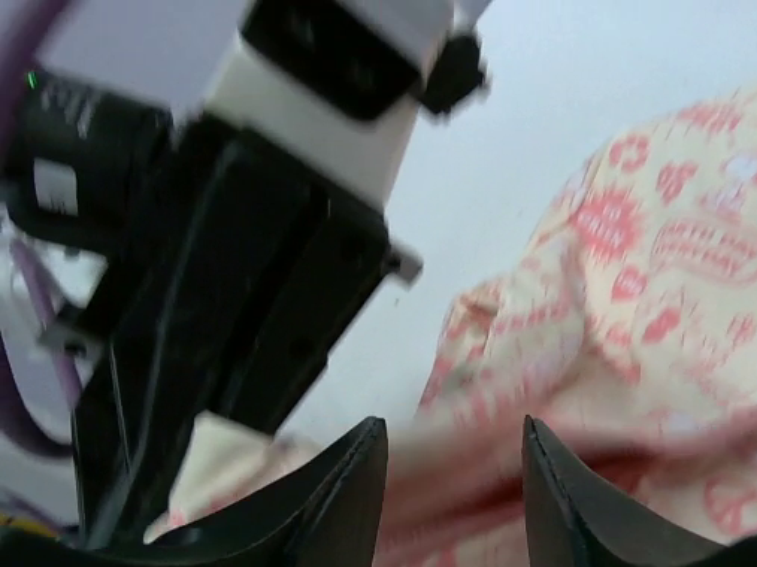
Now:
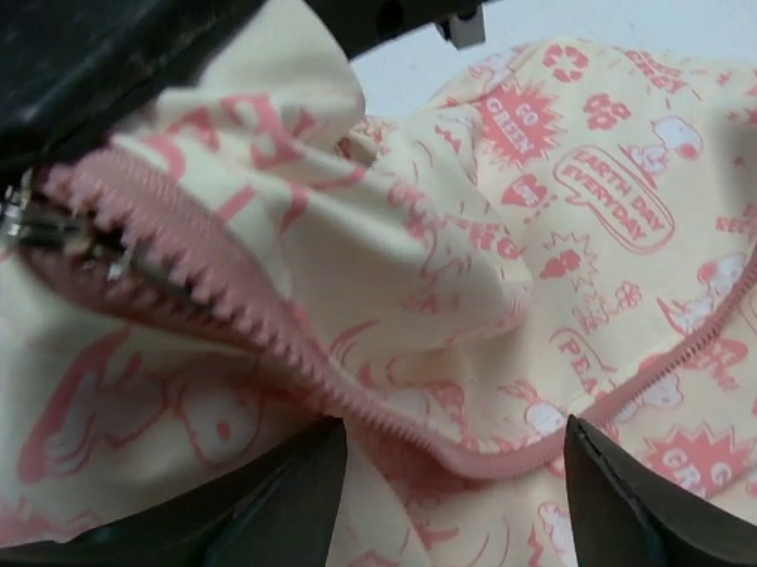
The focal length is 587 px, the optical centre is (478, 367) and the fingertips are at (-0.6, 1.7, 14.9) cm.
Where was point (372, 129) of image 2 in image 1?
[492, 288]
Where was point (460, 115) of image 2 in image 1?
[554, 244]
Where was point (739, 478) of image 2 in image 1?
out of view
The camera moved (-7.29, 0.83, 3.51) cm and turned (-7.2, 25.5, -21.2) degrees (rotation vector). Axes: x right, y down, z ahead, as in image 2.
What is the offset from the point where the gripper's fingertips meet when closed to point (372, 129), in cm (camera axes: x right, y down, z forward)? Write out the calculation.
Match in image 1: (492, 288)
Lens distortion: small
With the camera's turn undone = (492, 288) rotated by (7.2, -25.5, 21.2) degrees = (266, 162)
Parallax in x = 266 - 372 = -106 px
Pixels from centre = 266 - 478 = -212 px
Depth = (focal length * move right - pixels from centre * move ahead) / parallax = (587 * (-7.29) - (-212) * 3.51) / (-106) = (-4279.23 - (-744.12)) / (-106) = -3535.11 / (-106) = 33.4 cm
Right of the camera ~ -6.1 cm
Down from the camera ~ -13.7 cm
From the fingertips = (right, down, depth) - fingertips = (-6.1, -13.7, 33.4) - (-0.6, 1.7, 14.9) = (-5.5, -15.4, 18.5) cm
Between the fingers? no
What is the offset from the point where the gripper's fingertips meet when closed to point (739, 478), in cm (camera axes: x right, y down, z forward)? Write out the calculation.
Match in image 1: out of view, so can't triangulate
Estimated depth ~ 25.5 cm
Right of the camera ~ 11.5 cm
Down from the camera ~ 4.9 cm
From the fingertips = (right, down, depth) - fingertips = (11.5, 4.9, 25.5) - (-0.6, 1.7, 14.9) = (12.1, 3.2, 10.6) cm
Between the fingers? no
